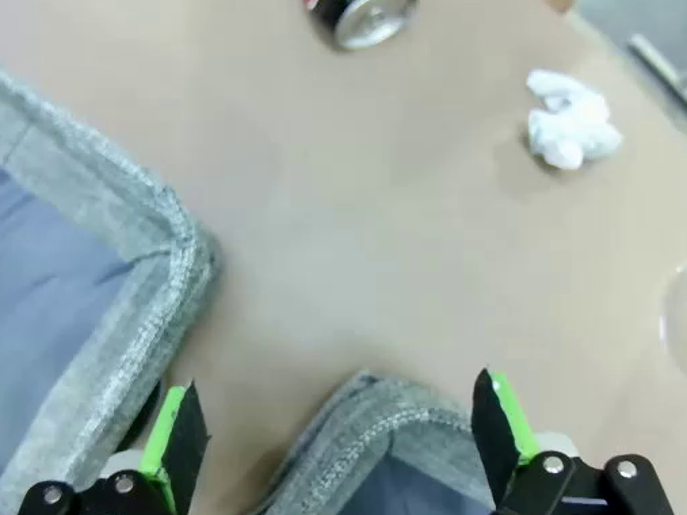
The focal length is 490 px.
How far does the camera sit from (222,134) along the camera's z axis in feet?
0.837

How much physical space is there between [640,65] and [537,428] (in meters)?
1.704

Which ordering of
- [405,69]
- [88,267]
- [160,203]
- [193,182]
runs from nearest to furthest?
1. [160,203]
2. [88,267]
3. [193,182]
4. [405,69]

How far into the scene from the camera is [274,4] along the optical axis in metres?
0.271

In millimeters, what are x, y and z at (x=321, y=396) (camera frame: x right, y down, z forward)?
(-11, 70, 246)

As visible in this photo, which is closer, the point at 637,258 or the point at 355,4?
the point at 355,4

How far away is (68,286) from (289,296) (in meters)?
0.113

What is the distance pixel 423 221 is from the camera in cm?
26.8

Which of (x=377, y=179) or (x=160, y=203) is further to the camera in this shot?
(x=377, y=179)

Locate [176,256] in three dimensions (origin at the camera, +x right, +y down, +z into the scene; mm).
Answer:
(-57, 0, 164)

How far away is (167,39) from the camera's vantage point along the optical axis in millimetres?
256

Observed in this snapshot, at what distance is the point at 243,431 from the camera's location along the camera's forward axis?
0.237 metres

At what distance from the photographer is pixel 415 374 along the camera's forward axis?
0.842ft

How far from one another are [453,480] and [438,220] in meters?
0.141

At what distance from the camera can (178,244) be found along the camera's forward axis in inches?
6.51

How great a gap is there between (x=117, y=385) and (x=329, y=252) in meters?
0.132

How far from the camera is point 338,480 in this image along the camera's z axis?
0.159 m

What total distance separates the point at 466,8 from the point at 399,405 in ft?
0.839

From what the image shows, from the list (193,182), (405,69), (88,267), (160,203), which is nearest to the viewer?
(160,203)

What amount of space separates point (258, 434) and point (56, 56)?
0.802 feet

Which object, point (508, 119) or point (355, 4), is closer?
point (355, 4)

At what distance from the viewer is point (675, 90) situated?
144.9 centimetres

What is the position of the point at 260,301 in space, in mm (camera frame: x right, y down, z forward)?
(-41, 22, 247)
